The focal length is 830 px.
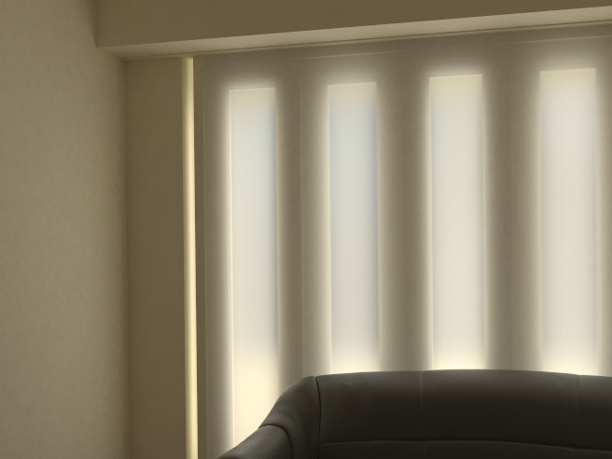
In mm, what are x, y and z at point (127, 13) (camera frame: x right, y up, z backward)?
(-938, 1136, -4446)

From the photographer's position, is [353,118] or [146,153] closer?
[353,118]

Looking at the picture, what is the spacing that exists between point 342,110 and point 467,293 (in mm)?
1159

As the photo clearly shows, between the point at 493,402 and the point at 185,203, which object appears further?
the point at 185,203

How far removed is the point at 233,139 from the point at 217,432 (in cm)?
161

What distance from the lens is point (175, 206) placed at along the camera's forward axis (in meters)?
4.67

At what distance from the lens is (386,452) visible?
150 inches

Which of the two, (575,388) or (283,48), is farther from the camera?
(283,48)

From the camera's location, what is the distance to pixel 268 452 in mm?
3650

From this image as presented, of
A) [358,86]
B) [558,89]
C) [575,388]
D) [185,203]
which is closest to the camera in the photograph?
[575,388]

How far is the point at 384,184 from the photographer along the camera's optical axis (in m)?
4.30

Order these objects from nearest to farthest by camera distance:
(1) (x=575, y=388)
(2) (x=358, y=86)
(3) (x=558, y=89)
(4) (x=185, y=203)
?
(1) (x=575, y=388) < (3) (x=558, y=89) < (2) (x=358, y=86) < (4) (x=185, y=203)

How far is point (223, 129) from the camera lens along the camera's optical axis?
15.0ft

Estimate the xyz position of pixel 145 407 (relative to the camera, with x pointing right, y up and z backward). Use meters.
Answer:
(-0.91, -1.01, -4.69)

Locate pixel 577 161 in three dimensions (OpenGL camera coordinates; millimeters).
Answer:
(1330, 332, -4023)

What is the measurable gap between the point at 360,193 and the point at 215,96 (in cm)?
99

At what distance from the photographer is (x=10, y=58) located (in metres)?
3.80

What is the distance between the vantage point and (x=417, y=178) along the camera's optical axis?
425 cm

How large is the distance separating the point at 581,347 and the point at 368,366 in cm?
108

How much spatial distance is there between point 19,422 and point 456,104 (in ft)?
8.50

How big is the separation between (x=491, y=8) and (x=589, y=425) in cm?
196

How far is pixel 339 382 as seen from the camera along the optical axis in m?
4.05

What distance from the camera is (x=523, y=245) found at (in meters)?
4.09
